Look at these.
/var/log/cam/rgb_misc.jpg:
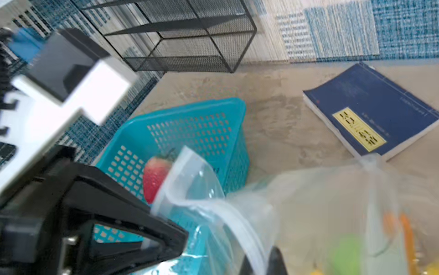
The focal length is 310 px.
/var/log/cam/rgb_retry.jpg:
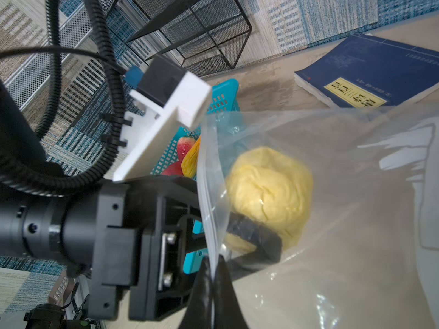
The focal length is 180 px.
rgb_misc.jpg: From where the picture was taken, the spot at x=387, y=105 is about forty-four centimetres away.
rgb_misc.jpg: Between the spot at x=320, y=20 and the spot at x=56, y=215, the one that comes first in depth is the spot at x=56, y=215.
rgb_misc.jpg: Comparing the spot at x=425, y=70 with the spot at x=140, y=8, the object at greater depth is the spot at x=140, y=8.
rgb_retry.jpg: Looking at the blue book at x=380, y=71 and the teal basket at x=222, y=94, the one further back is the teal basket.
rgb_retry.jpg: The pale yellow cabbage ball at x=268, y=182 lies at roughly eleven centimetres from the camera.
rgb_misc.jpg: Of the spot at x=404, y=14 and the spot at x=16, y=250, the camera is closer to the spot at x=16, y=250.
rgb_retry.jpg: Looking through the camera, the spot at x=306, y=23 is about forty-two centimetres away.
